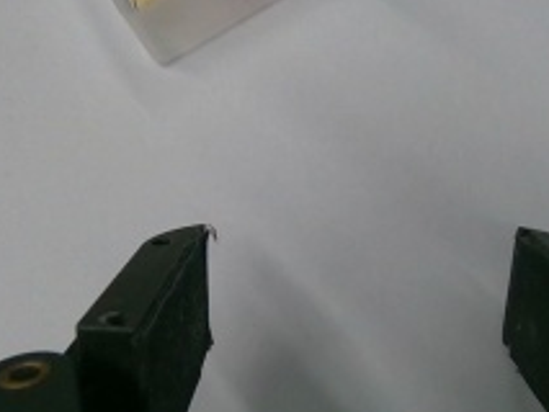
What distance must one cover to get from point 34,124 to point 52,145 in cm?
1.1

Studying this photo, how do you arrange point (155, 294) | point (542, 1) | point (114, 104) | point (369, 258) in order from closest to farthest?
point (155, 294)
point (369, 258)
point (542, 1)
point (114, 104)

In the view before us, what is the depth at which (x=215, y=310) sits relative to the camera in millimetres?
124

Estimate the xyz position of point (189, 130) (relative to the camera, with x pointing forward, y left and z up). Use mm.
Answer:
(150, 22, 20)

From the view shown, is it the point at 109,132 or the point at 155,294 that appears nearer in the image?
the point at 155,294

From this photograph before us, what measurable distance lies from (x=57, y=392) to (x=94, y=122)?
109mm

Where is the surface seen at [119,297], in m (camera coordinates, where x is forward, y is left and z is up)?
(0.076, 0.021, -0.012)

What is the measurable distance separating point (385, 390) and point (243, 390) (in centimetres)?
2.9

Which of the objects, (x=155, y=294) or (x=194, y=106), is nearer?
(x=155, y=294)

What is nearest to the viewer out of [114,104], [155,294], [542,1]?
[155,294]

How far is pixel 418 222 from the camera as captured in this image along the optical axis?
12.1 centimetres

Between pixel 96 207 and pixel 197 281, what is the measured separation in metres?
0.07

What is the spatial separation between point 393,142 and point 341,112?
16 mm

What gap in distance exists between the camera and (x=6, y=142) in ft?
0.54

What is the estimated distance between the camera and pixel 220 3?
16.4 centimetres

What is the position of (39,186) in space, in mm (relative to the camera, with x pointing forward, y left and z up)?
(153, 63, 5)

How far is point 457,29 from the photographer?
14.3 centimetres

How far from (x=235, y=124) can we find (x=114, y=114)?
37 millimetres

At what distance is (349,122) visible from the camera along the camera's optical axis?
5.43 inches

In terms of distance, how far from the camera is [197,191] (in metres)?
0.14

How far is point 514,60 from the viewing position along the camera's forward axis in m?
0.13

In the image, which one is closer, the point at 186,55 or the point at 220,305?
the point at 220,305

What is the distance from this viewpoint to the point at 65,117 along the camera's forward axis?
0.537ft
